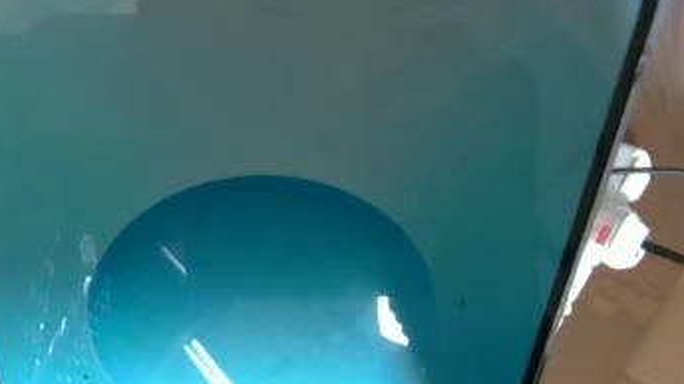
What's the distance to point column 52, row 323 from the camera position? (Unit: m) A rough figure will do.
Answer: 0.07 meters.
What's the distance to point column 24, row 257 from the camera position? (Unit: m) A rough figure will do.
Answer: 0.07 meters.
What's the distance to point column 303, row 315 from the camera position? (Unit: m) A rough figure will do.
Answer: 0.07 meters.
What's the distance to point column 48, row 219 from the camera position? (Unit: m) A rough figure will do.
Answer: 0.06 meters.
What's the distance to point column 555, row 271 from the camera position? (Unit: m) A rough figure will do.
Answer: 0.08 meters.
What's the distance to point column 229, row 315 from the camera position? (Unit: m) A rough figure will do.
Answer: 0.07 meters.
